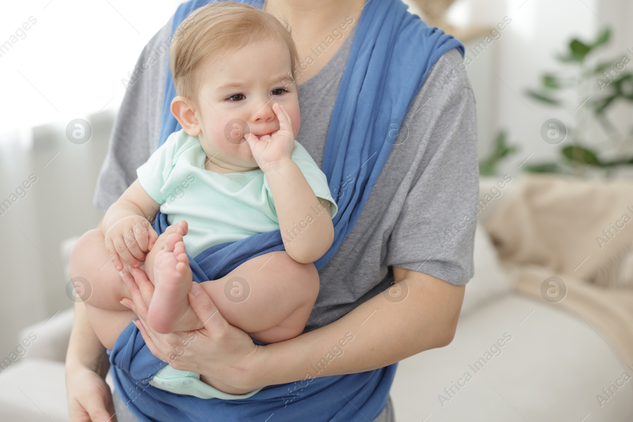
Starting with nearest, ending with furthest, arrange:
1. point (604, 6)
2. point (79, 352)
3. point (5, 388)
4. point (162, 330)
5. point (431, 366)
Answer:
point (162, 330) < point (79, 352) < point (5, 388) < point (431, 366) < point (604, 6)

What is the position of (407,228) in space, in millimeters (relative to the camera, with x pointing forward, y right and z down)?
(828, 148, 28)

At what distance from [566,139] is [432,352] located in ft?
7.07

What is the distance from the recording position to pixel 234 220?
0.76 meters

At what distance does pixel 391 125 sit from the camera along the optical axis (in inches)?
33.2

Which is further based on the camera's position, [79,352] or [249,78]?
[79,352]

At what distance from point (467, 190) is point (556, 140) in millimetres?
3063

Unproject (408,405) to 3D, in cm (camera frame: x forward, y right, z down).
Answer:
(167, 30, 64)

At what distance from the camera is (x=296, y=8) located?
95cm

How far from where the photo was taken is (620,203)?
2305mm

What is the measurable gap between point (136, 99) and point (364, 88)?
0.48 meters

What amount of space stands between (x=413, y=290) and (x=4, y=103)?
1.97 m

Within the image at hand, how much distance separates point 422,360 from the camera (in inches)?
76.1

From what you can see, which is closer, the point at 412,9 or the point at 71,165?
the point at 71,165

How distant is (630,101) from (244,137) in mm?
2807

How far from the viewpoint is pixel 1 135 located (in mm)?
2096

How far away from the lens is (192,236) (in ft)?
2.57

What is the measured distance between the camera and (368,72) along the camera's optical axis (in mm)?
868

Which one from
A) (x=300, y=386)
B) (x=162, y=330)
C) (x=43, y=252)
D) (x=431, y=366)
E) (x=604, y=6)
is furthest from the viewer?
(x=604, y=6)

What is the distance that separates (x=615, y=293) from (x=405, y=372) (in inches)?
40.7

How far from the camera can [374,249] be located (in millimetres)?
851

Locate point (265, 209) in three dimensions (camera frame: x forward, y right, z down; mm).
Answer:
(764, -76, -2)

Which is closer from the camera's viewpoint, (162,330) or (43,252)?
(162,330)
